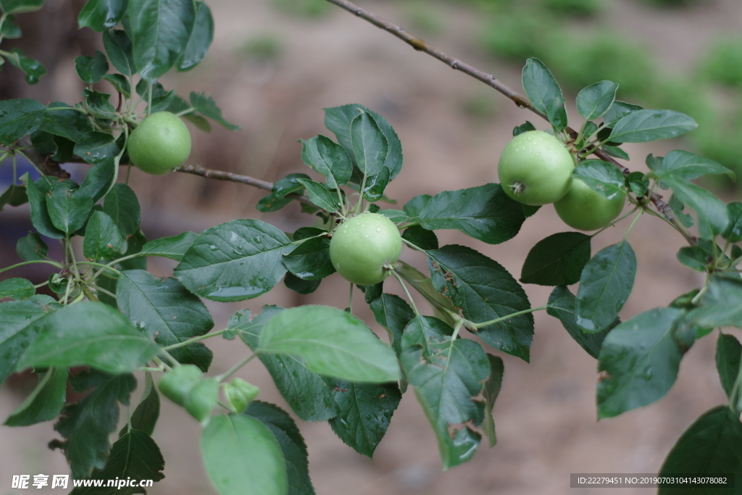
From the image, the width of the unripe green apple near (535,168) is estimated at 43 mm.
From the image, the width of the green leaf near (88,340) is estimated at 30 mm.
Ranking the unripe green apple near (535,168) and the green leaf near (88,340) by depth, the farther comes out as the unripe green apple.
